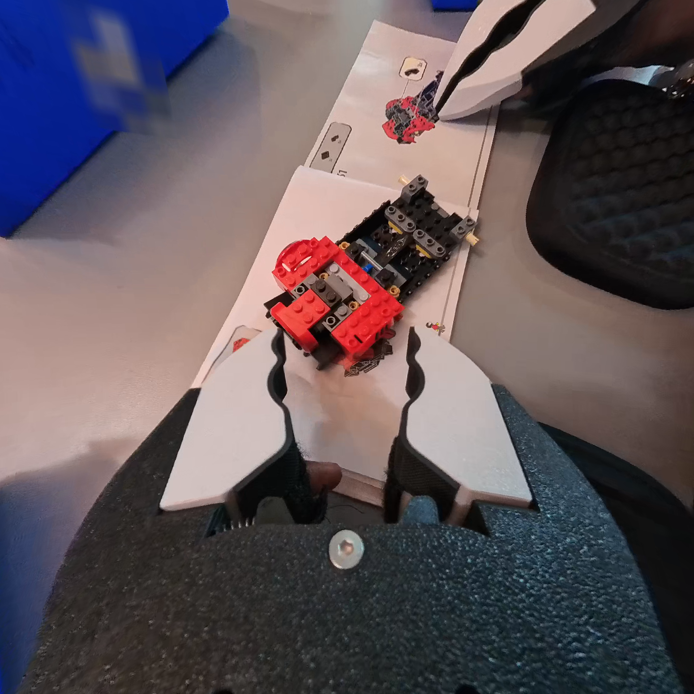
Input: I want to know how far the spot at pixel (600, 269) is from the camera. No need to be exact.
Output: About 18 cm.
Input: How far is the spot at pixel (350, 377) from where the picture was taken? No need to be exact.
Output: About 16 cm.
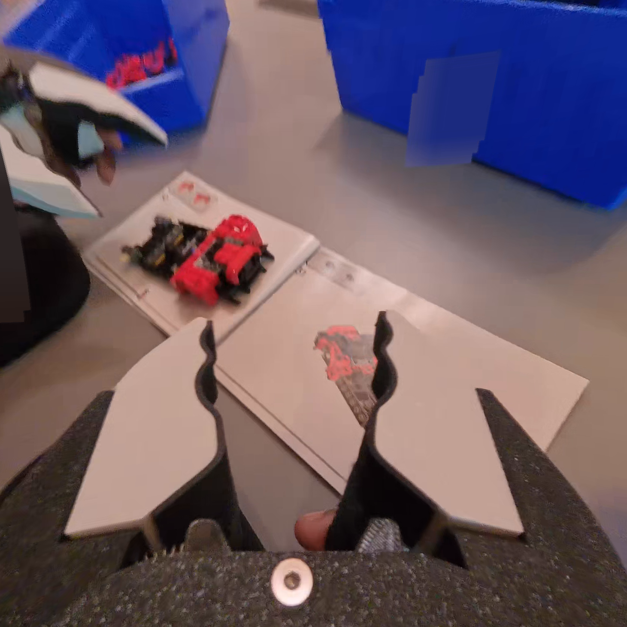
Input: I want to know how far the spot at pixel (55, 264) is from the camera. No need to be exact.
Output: About 29 cm.
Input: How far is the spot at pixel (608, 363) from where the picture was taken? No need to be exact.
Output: About 19 cm.
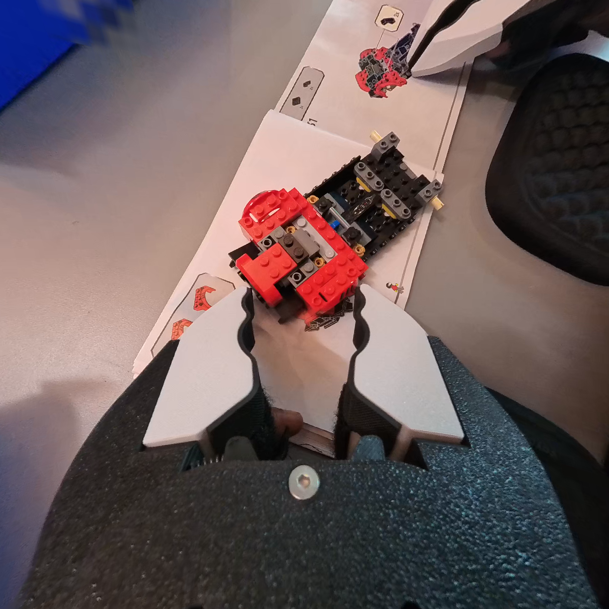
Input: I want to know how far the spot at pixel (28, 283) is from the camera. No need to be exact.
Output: About 14 cm.
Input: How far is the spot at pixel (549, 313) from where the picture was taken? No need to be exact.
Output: About 16 cm.
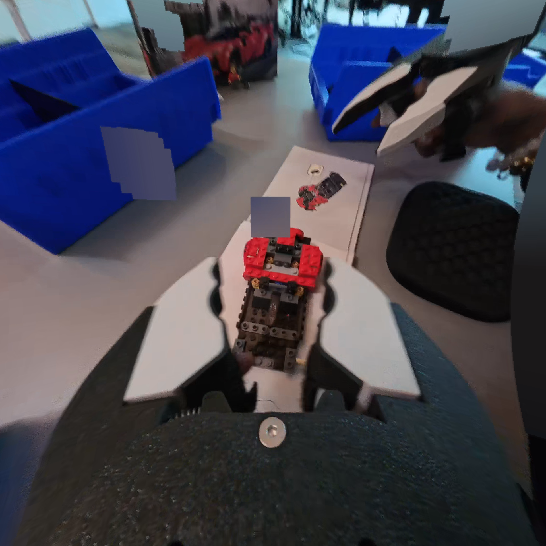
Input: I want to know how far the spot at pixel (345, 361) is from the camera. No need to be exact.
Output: About 7 cm.
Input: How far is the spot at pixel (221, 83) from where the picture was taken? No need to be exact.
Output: About 50 cm.
